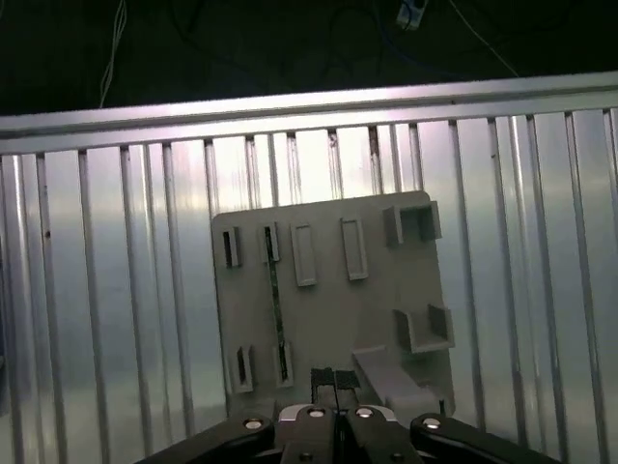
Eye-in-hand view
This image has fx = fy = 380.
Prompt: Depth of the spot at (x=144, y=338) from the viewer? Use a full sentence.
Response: The distance between the lens and the spot at (x=144, y=338) is 35.8 centimetres.

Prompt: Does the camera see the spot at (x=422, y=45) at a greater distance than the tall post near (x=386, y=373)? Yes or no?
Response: yes

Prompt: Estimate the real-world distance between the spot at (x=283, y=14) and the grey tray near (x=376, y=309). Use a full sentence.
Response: The spot at (x=283, y=14) and the grey tray near (x=376, y=309) sit about 113.3 centimetres from each other.

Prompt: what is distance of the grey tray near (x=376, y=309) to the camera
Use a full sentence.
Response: From the viewpoint of this photo, the grey tray near (x=376, y=309) is 35.7 centimetres away.

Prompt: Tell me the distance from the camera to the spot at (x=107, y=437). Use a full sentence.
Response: From where the picture was taken, the spot at (x=107, y=437) is about 35.7 centimetres away.

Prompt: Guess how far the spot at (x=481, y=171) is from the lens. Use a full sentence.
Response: The depth of the spot at (x=481, y=171) is 37.4 centimetres.

